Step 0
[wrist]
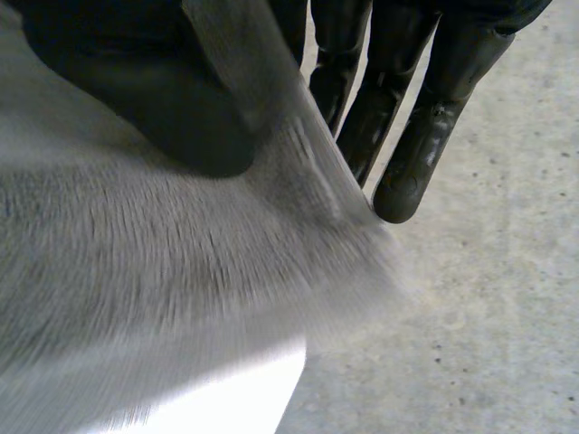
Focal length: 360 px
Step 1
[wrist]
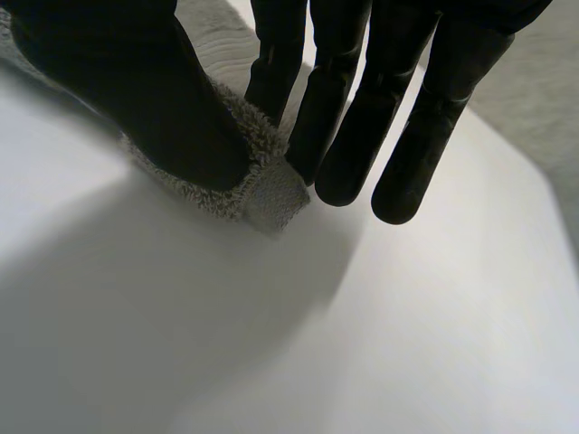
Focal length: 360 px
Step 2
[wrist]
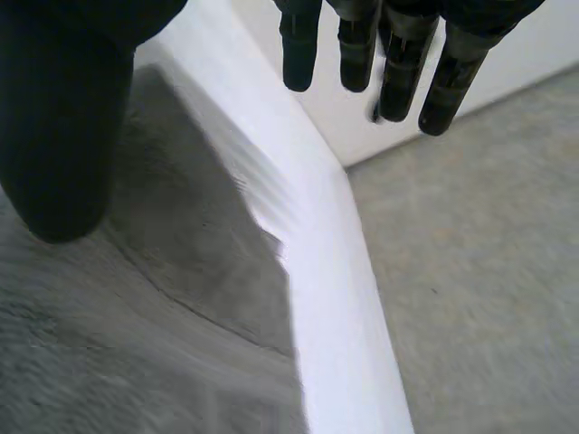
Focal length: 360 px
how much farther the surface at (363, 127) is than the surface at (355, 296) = 23 centimetres.
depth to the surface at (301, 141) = 61 centimetres.
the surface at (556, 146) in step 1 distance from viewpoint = 54 centimetres.
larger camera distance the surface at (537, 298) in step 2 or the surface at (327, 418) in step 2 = The surface at (537, 298) in step 2.
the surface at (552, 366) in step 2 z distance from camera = 51 centimetres.
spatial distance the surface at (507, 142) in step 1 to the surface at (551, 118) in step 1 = 6 centimetres.
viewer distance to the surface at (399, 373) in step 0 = 57 centimetres.
